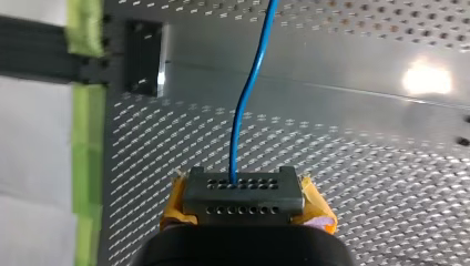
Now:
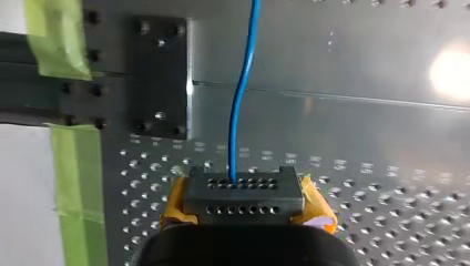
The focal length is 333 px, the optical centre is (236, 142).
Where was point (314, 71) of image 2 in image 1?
[235, 60]
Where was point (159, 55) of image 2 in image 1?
[144, 44]
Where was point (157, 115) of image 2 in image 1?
[142, 81]
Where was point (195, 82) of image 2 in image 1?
[166, 62]
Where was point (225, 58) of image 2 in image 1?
[184, 49]
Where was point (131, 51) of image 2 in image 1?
[128, 41]
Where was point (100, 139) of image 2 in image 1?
[105, 94]
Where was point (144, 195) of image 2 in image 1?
[130, 133]
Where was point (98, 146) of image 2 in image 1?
[102, 99]
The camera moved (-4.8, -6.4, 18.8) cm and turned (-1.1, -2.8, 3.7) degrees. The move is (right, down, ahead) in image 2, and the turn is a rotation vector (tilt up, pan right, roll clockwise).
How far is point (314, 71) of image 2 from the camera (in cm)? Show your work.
Same point in image 1: (235, 60)
Lens distortion: small
With the camera's turn undone = (235, 60) rotated by (1.1, 2.8, -3.7) degrees = (246, 53)
Shift in x = 246 − 314 = -68 px
Pixels from centre = 246 − 236 = 10 px
Depth = (focal length × move right − pixels from centre × move ahead) ÷ shift = (333 × (-4.8) − 10 × 18.8) ÷ (-68) = (-1598.4 − 188) ÷ (-68) = -1786.4 ÷ (-68) = 26.3 cm
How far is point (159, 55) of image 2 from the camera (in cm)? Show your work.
Same point in image 1: (144, 44)
Lens distortion: small
With the camera's turn undone = (144, 44) rotated by (1.1, 2.8, -3.7) degrees = (155, 44)
Shift in y = 44 − 55 = -11 px
Pixels from centre = 44 − 142 = -98 px
Depth = (focal length × move down − pixels from centre × move ahead) ÷ shift = (333 × (-6.4) − (-98) × 18.8) ÷ (-11) = (-2131.2 − (-1842.4)) ÷ (-11) = -288.8 ÷ (-11) = 26.3 cm
